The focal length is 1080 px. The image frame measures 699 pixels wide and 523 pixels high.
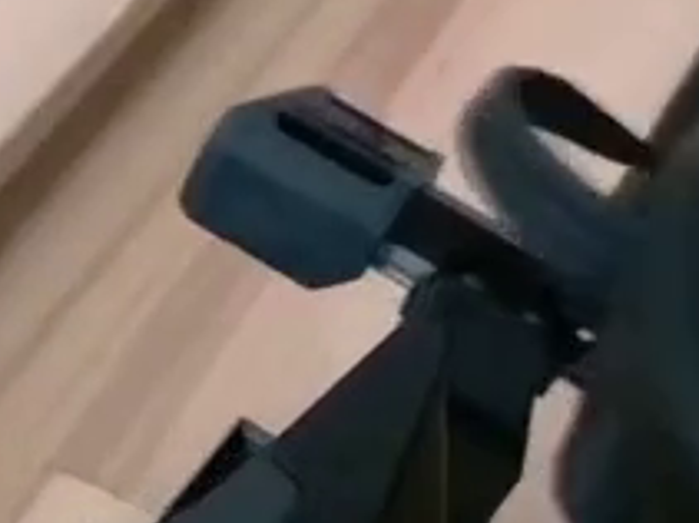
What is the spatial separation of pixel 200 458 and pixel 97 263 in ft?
0.25

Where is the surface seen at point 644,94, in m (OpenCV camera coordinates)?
(0.102, -0.058, 0.360)

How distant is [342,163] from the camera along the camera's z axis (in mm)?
171

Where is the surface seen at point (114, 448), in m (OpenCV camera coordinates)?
(-0.063, 0.050, 0.302)

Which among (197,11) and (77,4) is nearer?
(77,4)

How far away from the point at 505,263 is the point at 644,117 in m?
0.20

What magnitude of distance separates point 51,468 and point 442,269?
6.53 inches

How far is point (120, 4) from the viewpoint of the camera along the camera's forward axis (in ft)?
1.10

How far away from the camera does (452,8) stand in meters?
0.39

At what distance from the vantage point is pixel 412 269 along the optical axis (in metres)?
0.17

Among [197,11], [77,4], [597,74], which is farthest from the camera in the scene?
[197,11]

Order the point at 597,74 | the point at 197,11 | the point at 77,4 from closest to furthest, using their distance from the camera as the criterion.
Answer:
1. the point at 77,4
2. the point at 597,74
3. the point at 197,11

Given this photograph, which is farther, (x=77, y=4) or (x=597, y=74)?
(x=597, y=74)

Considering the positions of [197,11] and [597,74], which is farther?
[197,11]

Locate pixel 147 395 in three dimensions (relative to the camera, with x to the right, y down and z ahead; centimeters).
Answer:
(-5.6, 3.7, 31.1)

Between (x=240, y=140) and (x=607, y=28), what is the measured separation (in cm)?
24.6

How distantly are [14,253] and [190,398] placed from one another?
0.260 feet

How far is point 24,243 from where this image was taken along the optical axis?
13.53 inches

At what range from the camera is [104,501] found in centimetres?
29.4

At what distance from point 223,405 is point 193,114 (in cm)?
11.2

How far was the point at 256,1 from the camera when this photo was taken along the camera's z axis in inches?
15.77

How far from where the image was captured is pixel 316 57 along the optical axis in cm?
38.1

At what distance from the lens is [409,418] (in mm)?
82
